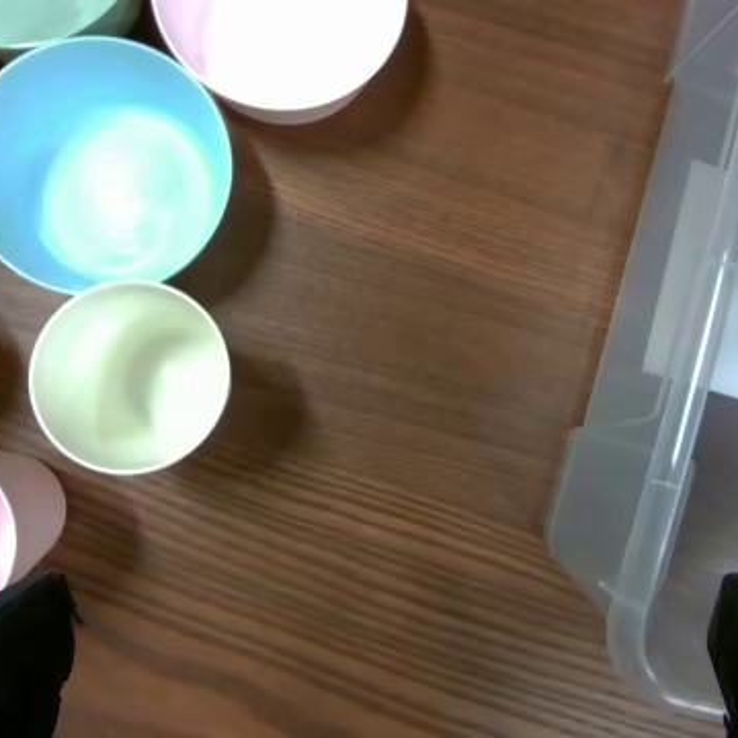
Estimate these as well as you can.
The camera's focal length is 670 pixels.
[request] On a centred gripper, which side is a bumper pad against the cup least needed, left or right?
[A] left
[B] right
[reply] [B] right
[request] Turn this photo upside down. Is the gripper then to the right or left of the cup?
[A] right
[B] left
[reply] [B] left
